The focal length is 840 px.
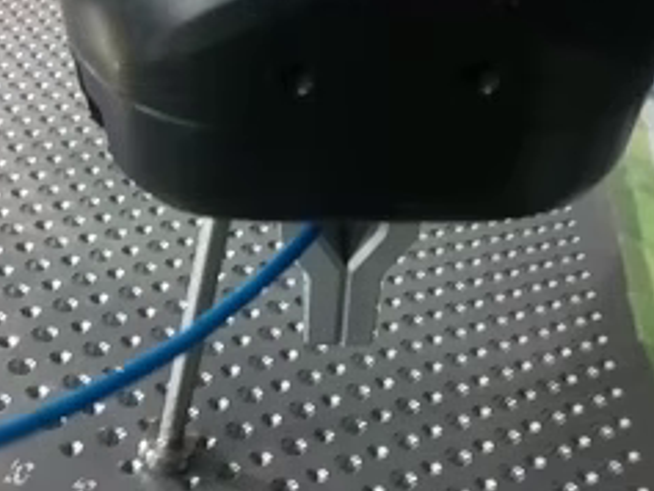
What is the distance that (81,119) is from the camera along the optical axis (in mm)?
465

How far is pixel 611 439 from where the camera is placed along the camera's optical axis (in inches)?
13.49

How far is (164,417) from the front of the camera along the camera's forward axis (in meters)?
0.262

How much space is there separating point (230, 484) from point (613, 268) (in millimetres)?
286

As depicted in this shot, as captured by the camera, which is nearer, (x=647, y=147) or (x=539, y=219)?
(x=539, y=219)

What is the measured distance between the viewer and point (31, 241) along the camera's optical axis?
1.162 ft

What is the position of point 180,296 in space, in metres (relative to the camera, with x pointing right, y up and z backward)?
(-0.061, -0.021, -0.348)

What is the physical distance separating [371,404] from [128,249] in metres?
0.131

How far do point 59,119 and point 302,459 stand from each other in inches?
10.34

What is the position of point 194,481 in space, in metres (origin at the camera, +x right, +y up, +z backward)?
(-0.043, -0.076, -0.267)

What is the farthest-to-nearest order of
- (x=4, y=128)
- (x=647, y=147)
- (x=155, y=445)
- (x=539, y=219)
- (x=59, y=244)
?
(x=647, y=147)
(x=539, y=219)
(x=4, y=128)
(x=59, y=244)
(x=155, y=445)

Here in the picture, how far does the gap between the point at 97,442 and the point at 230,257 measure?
13.7 centimetres

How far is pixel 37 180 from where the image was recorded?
1.304ft

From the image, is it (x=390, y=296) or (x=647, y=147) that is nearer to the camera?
(x=390, y=296)

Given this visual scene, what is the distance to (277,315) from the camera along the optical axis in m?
0.355

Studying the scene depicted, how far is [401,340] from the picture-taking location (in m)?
0.363

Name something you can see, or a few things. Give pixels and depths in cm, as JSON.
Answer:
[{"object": "upright post", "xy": [180, 395], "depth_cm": 25.6}]

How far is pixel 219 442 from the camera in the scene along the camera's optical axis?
283mm
